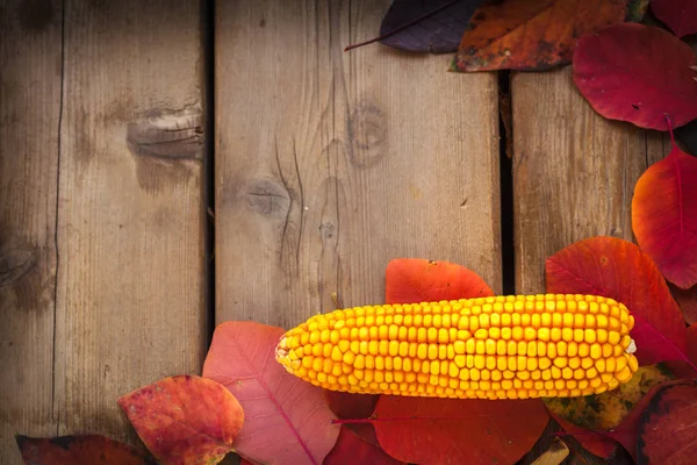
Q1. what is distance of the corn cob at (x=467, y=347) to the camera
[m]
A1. 0.452

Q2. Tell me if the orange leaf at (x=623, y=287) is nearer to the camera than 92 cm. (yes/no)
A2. Yes

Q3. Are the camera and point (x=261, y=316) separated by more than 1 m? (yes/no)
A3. No

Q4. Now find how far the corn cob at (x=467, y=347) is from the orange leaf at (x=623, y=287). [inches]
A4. 3.6

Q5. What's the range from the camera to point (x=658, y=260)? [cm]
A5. 48.7

